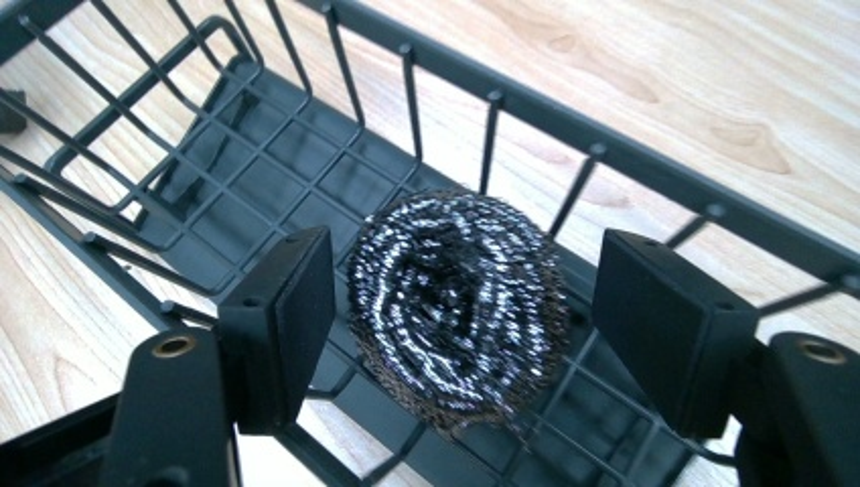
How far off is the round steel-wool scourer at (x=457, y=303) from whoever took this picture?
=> 0.10 meters, roughly.
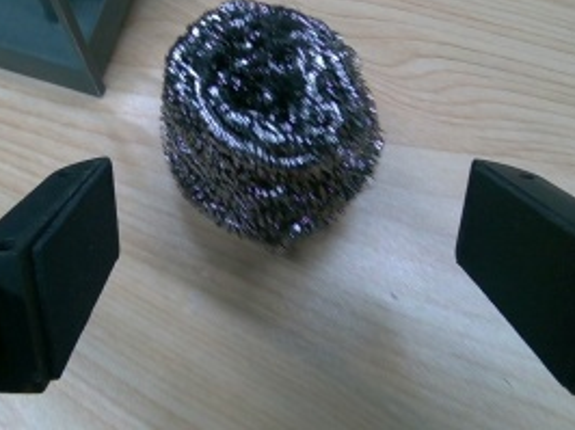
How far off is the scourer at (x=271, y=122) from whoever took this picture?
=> 0.10 meters, roughly.
